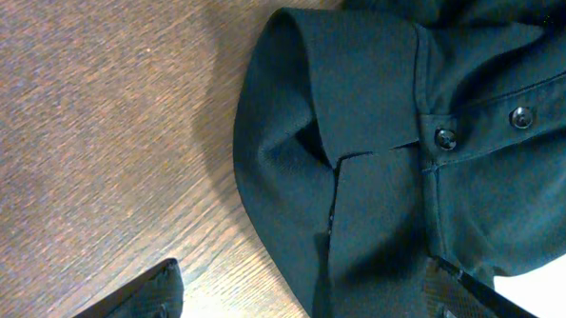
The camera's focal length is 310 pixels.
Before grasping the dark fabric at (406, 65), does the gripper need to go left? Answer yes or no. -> No
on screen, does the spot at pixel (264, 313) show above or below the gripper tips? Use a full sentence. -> The spot at pixel (264, 313) appears below the gripper tips in the frame.
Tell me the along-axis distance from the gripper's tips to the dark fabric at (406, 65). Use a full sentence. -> Depth-wise, along the approach, the dark fabric at (406, 65) lies in front of the fingers by 90 mm.
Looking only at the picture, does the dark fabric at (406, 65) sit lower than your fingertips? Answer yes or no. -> No.
